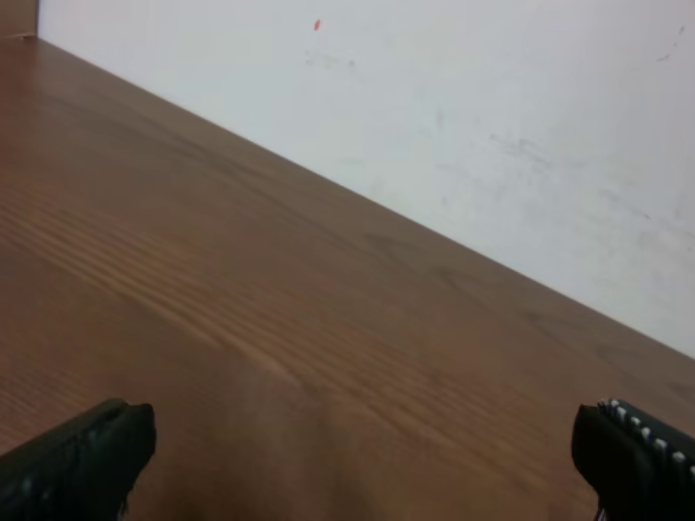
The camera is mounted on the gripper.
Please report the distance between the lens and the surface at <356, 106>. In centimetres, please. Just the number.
57

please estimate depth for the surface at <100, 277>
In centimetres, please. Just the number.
33

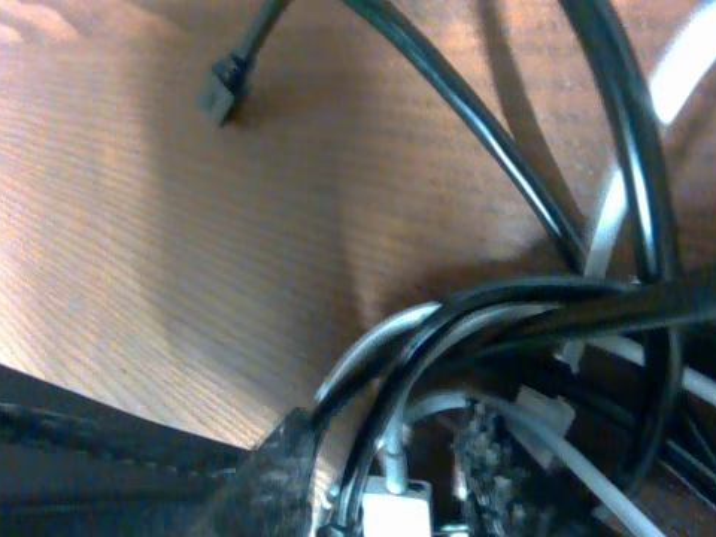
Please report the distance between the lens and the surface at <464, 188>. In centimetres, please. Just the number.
10

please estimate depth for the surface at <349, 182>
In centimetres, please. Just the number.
12

